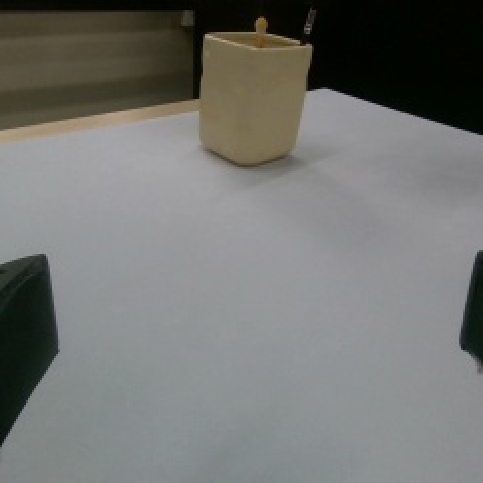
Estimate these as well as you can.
The width of the cream square-sided ceramic cup near (254,75) is 9.9 cm.
